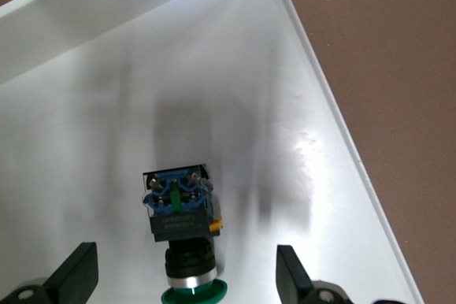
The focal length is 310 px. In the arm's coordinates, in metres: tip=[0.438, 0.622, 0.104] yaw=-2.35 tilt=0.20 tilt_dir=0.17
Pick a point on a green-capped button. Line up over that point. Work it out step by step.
Green-capped button: at (180, 215)
Spot straight below the gripper: (191, 250)
Error right in the picture ≈ -0.006 m
Error up in the picture ≈ 0.020 m
Picture right, in the arm's axes = (cos(yaw), sin(yaw)) = (cos(-2.35), sin(-2.35)) = (-0.703, -0.711)
Picture up, in the arm's axes = (-sin(yaw), cos(yaw)) = (0.711, -0.703)
Move = error right · picture right + error up · picture up = -0.006 · (-0.703, -0.711) + 0.020 · (0.711, -0.703) = (0.018, -0.010) m
Goal = tip + move = (0.438, 0.622) + (0.018, -0.010) = (0.456, 0.612) m
Distance to move = √(0.018² + (-0.010)²) = 0.021 m
Already lined up (within 0.02 m)? 0.021 ≥ 0.02, so no
